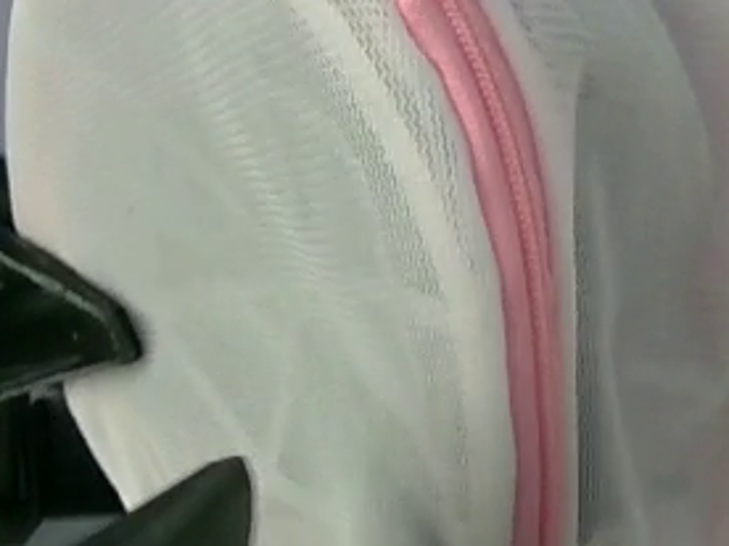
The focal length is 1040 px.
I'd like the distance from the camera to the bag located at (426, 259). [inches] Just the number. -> 5.2
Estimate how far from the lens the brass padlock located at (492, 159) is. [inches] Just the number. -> No brass padlock visible
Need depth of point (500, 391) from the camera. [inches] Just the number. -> 5.1
